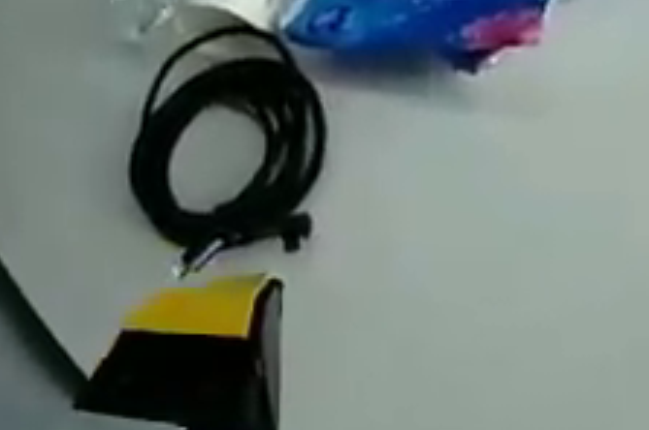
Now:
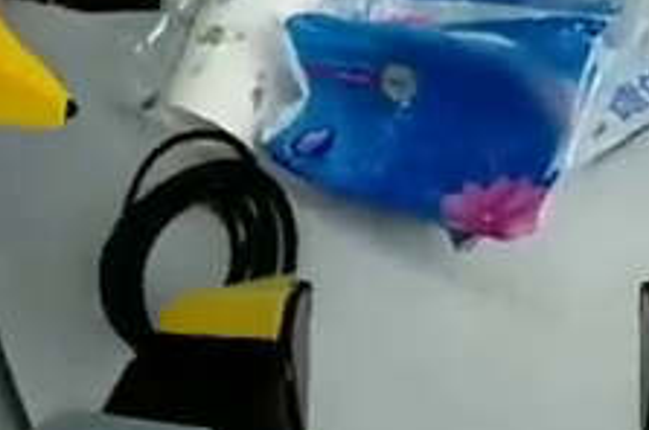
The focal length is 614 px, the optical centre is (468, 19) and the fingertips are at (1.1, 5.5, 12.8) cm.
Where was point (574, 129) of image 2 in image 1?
out of view
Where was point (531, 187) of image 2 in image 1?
[529, 9]
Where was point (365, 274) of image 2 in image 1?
[382, 120]
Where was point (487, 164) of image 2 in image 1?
[487, 3]
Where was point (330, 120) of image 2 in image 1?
[337, 1]
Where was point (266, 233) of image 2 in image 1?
[294, 115]
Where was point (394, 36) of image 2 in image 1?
out of view
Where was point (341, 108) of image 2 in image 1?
out of view
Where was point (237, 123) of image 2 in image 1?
[256, 14]
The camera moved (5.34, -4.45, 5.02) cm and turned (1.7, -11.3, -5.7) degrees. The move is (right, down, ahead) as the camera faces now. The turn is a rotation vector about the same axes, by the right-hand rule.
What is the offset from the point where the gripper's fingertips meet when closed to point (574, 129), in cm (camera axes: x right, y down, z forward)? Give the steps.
In image 1: out of view, so can't triangulate
Depth by eye ≈ 18.9 cm
Right of the camera = (x - centre x) × depth / focal length = (574 - 468) × 18.9 / 614 = 3.3 cm
Down from the camera = (y - centre y) × depth / focal length = (129 - 19) × 18.9 / 614 = 3.4 cm
From the fingertips = (right, down, depth) - fingertips = (3.3, 3.4, 18.9) - (1.1, 5.5, 12.8) = (2.2, -2.1, 6.1) cm
Between the fingers? no
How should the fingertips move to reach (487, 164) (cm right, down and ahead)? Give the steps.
In image 1: (487, 3)
Lens distortion: small
Corrected for the turn = (487, 3) rotated by (-1.7, 11.3, 5.7) degrees = (611, 29)
Disparity in y = 29 - 164 = -135 px
Pixels from centre = 29 - 19 = 10 px
Depth = (focal length × move down - pixels from centre × move ahead) / disparity = (614 × (-4.45) - 10 × 5.02) / (-135) = (-2732.3 - 50.2) / (-135) = -2782.5 / (-135) = 20.6 cm
Right of the camera = (x - centre x) × depth / focal length = (487 - 468) × 20.6 / 614 = 0.6 cm
Down from the camera = (y - centre y) × depth / focal length = (164 - 19) × 20.6 / 614 = 4.9 cm
From the fingertips = (right, down, depth) - fingertips = (0.6, 4.9, 20.6) - (1.1, 5.5, 12.8) = (-0.5, -0.6, 7.8) cm
Between the fingers? no
